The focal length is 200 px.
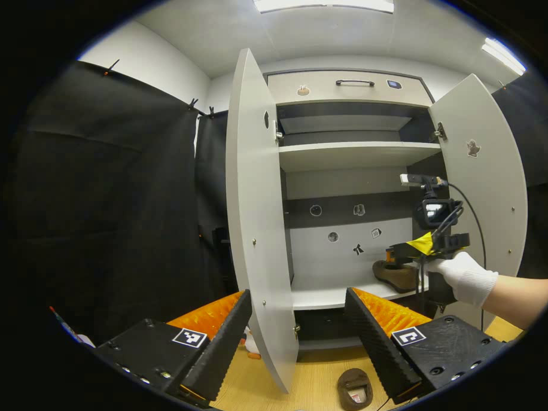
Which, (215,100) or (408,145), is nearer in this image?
(408,145)

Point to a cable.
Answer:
(475, 218)

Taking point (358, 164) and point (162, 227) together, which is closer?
point (358, 164)

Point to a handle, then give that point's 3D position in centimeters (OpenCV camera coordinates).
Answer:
(355, 82), at (21.4, -40.6, 40.6)

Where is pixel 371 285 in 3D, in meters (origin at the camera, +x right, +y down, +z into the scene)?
(0.290, 0.279, 0.481)

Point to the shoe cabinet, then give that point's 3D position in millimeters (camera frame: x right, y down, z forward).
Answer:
(353, 155), at (216, -159, 481)

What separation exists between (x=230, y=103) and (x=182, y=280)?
3.010 feet

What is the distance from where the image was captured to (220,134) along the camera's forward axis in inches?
41.35

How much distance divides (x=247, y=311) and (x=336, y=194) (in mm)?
598

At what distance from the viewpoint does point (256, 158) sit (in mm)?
277

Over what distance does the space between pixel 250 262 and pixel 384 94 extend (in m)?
0.57

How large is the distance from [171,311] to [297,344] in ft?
2.08

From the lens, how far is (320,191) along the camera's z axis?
0.67m

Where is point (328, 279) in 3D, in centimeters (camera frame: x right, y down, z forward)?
(18.1, 29.2, 59.5)

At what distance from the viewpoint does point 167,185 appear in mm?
822

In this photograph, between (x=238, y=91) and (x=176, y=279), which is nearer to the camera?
(x=238, y=91)

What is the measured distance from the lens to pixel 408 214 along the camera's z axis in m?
0.60

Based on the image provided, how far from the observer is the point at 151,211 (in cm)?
72.4

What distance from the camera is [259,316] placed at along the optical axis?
208 millimetres

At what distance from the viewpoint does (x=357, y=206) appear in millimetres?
644
